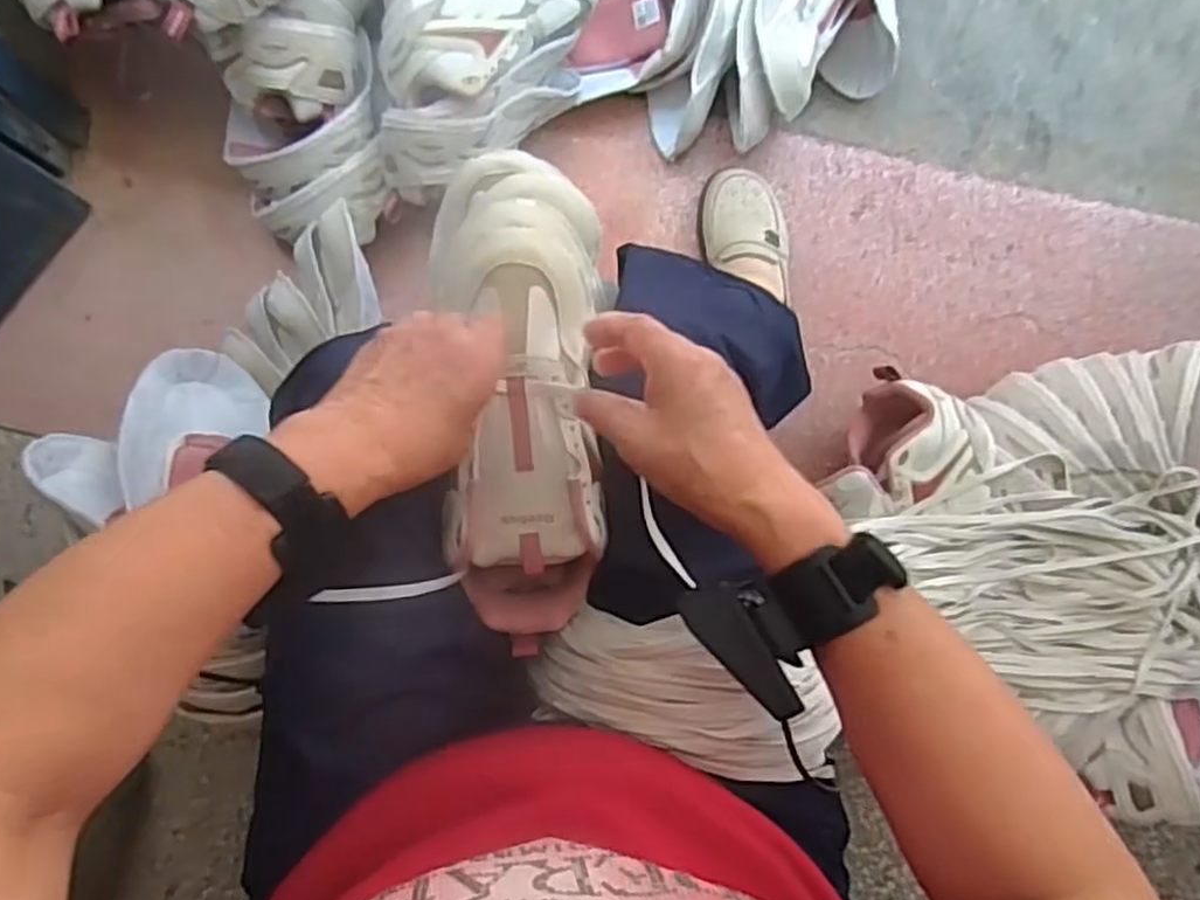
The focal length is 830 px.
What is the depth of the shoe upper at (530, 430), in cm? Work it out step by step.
Opposite edges: (514, 151), (517, 656)
Physical size ≈ 30.9 cm
Apparent size = √((517 - 514)² + (656 - 151)²) = 505 px
Distance from the camera = focal length × physical size / apparent size = 830 × 30.9 / 505 = 50.8 cm
